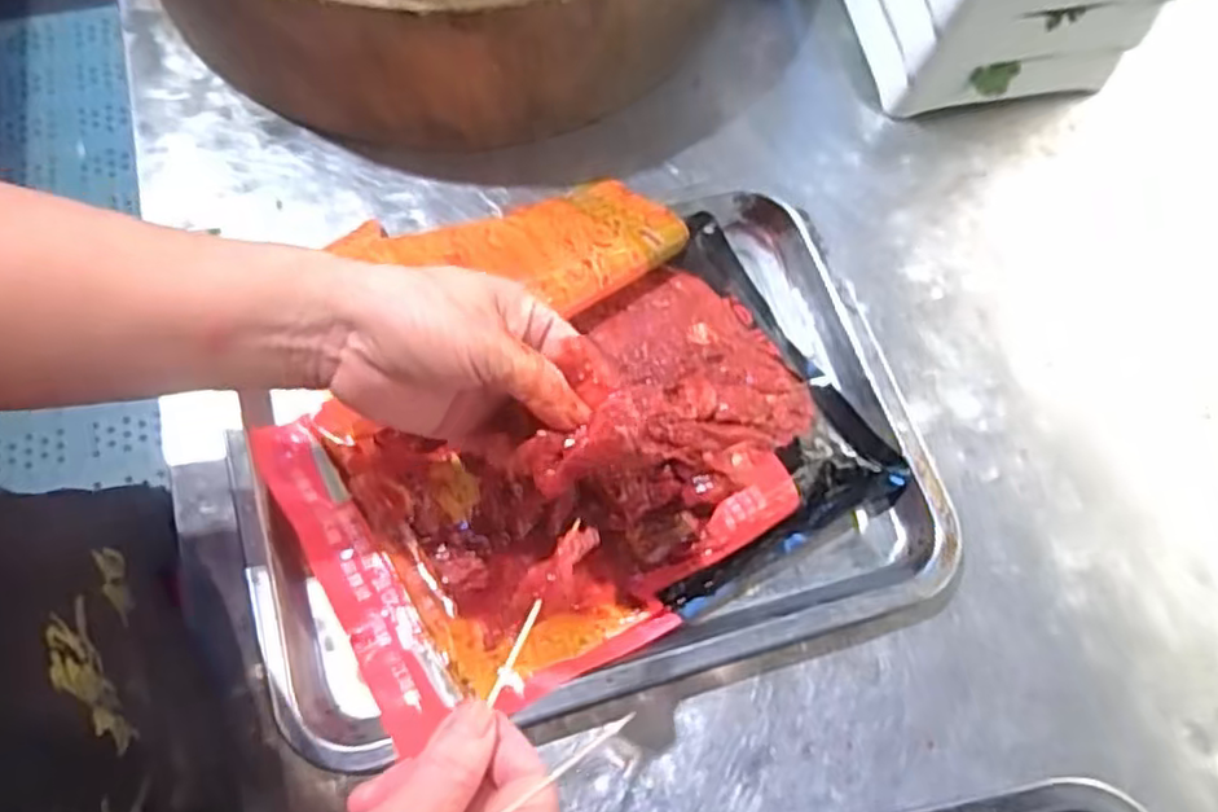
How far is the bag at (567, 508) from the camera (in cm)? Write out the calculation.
Edges: (377, 714), (902, 451)
Physical size ≈ 31.0 cm
Size in pixels = sqrt((902 - 377)^2 + (714 - 451)^2) = 587 px
Focal length ≈ 850 px
Depth = focal length * physical size / size in pixels = 850 * 31.0 / 587 = 44.9 cm
